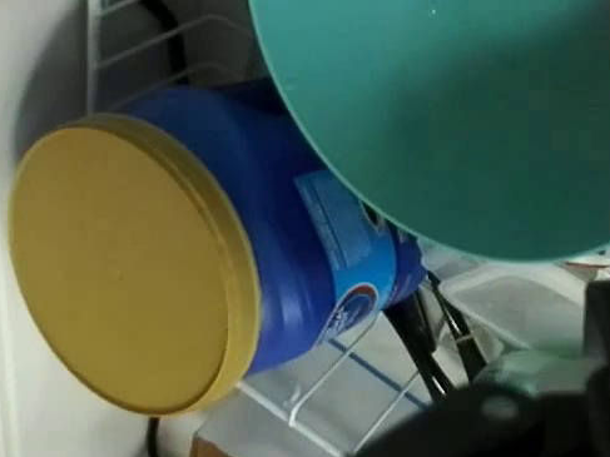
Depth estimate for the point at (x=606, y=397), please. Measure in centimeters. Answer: Looks like 11.8 centimeters.
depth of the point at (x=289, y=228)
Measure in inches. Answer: Roughly 18.2 inches from the viewpoint.
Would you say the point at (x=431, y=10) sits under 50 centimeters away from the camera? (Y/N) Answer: Y
